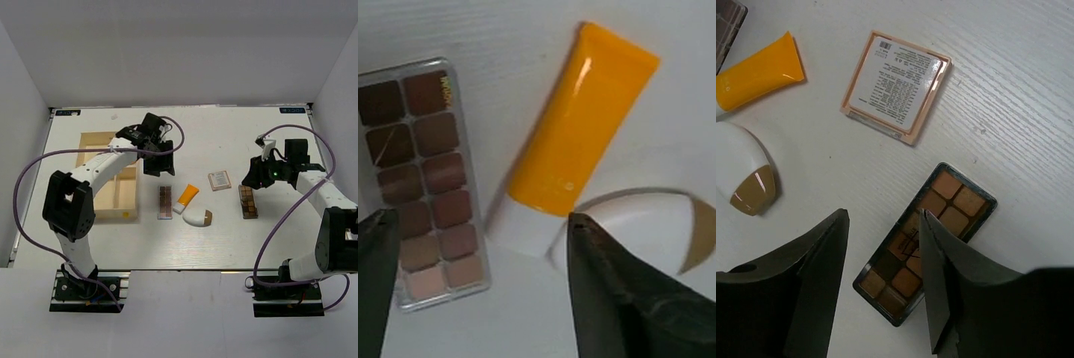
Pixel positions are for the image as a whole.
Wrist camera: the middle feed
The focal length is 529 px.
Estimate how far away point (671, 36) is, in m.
0.254
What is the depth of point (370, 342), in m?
0.123
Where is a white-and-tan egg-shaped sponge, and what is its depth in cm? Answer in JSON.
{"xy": [643, 228], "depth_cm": 28.4}
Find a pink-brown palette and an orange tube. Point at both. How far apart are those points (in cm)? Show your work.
Pink-brown palette: pixel (413, 183), depth ≈ 24.7 cm
Orange tube: pixel (579, 132), depth ≈ 24.7 cm
Gap in the image plane ≈ 8.1 cm
Depth gap = 24.7 − 24.7 = 0.0 cm
Total distance = √(gap in the image plane² + depth gap²) = √(8.1² + 0.0²) = 8.1 cm
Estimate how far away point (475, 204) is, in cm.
26.5
